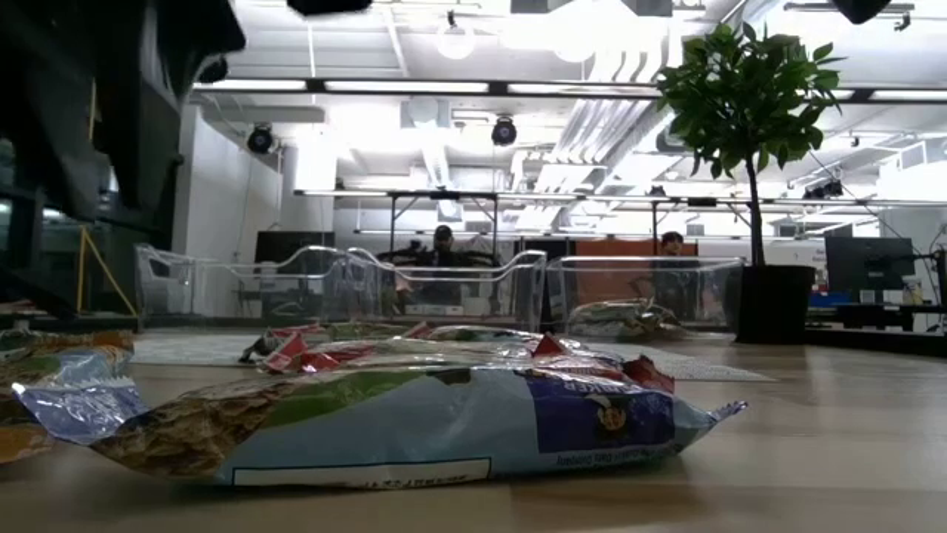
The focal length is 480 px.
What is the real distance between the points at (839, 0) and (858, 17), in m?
0.03
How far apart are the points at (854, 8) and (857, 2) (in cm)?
0.7
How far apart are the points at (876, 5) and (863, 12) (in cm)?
1.0
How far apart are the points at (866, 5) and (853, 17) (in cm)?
1.8
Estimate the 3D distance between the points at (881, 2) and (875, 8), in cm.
0.7
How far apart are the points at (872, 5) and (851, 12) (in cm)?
2.4
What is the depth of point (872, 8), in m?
0.44
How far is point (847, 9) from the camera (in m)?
0.46
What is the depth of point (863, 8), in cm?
44.2
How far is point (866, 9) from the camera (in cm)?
44.0
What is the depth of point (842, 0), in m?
0.46
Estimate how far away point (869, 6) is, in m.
0.44
